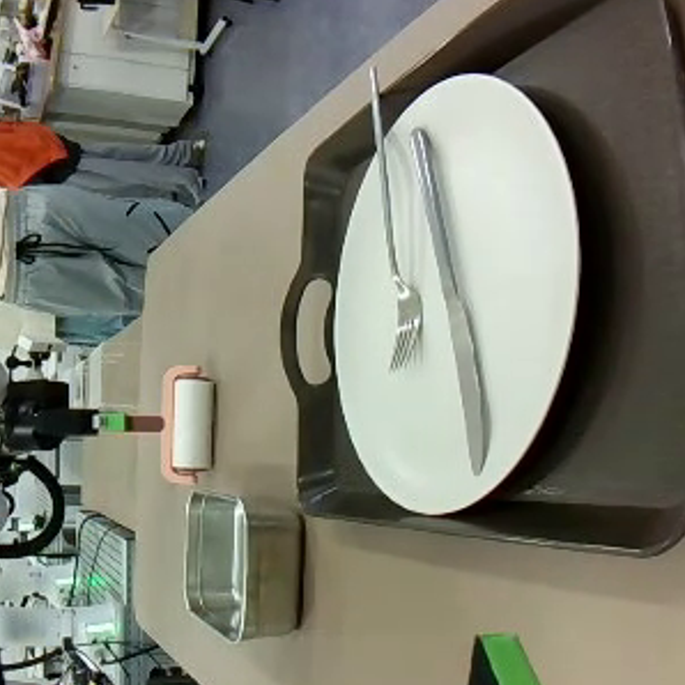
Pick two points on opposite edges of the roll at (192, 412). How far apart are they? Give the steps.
True span ≈ 10.4 cm
Endpoints: (190, 470), (194, 378)
Span in the image = √((194 - 190)² + (470 - 378)²) = 92 px
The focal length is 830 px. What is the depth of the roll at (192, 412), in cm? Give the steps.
Depth = focal length · true span / span in the image = 830 · 10.4 / 92 = 93.8 cm
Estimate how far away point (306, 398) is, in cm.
65.8
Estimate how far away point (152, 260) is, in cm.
128.9
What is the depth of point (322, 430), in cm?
64.5
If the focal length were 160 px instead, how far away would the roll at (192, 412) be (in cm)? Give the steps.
Depth = focal length · true span / span in the image = 160 · 10.4 / 92 = 18.1 cm
